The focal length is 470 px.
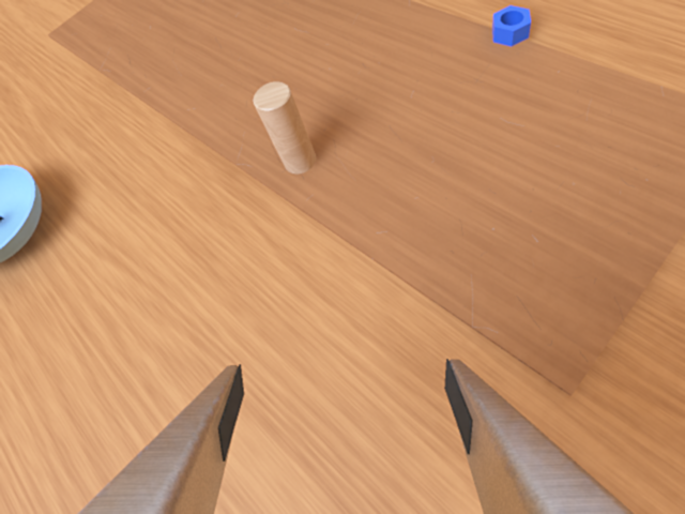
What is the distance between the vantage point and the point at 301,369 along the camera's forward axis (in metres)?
0.274

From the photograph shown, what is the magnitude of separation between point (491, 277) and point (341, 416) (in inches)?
4.56

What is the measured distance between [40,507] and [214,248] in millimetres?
180

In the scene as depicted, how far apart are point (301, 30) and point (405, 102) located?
0.448 ft

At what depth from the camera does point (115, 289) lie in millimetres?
330

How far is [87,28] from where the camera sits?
1.623 feet

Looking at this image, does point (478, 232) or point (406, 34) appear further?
point (406, 34)

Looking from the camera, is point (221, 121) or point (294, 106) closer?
point (294, 106)

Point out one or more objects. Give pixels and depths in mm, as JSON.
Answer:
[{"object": "nut", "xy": [510, 19], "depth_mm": 362}, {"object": "cylinder", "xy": [285, 126], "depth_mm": 300}]

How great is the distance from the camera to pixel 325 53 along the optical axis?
397 mm

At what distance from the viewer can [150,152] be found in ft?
1.275

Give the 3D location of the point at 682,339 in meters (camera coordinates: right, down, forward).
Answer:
(0.173, 0.042, 0.240)

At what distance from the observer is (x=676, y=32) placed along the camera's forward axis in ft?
1.096

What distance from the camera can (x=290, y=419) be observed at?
0.262 metres

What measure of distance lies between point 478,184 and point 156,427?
248 mm

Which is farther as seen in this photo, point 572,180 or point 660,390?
point 572,180

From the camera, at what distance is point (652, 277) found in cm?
25.5

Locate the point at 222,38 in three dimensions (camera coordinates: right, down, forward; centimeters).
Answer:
(-11.2, -20.4, 43.8)
